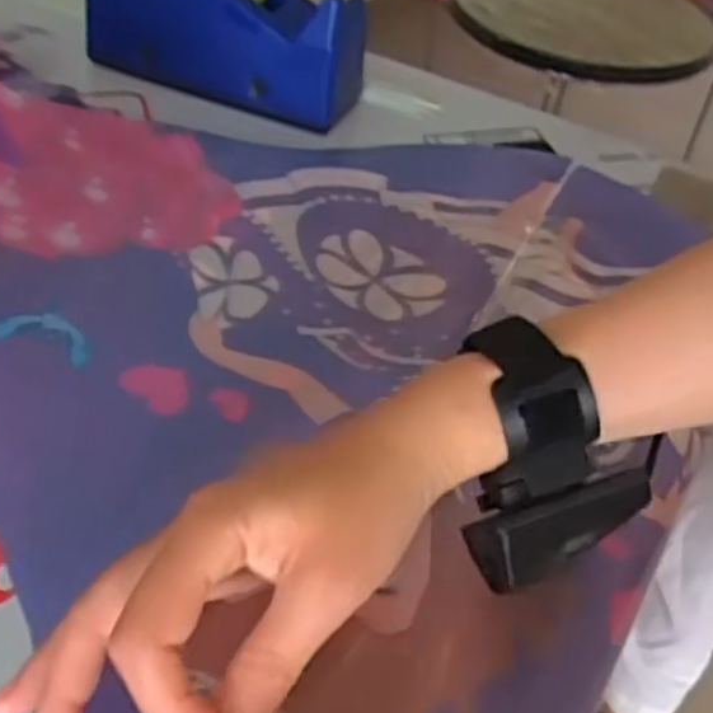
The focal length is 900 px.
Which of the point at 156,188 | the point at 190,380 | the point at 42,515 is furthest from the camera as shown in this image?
the point at 156,188

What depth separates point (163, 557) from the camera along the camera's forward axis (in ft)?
0.913

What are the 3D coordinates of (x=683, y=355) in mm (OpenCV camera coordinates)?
(116, -1, 327)

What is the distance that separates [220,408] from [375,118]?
0.323 metres

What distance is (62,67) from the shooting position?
2.211ft

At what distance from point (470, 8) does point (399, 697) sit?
849mm

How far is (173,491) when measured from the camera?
0.403 metres

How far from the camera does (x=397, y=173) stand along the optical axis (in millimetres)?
615

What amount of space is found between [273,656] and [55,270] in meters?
0.299

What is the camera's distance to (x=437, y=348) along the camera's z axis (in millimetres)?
477

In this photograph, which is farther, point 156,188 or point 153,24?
point 153,24

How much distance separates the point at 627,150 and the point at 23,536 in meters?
0.511

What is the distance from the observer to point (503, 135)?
674 mm

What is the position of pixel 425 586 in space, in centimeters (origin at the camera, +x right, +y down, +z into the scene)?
(2.6, 8.7, 35.2)

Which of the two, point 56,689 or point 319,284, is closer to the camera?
point 56,689

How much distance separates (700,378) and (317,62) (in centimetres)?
38.6

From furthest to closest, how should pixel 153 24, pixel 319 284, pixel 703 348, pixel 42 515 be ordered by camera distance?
pixel 153 24
pixel 319 284
pixel 42 515
pixel 703 348

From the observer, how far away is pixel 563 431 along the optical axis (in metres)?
0.326

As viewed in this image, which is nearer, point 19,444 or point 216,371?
point 19,444

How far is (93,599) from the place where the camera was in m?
0.290

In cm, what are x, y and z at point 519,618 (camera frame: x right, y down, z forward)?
(6.3, 10.2, 36.4)

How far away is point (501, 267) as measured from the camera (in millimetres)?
542

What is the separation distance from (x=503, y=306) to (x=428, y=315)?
0.047m
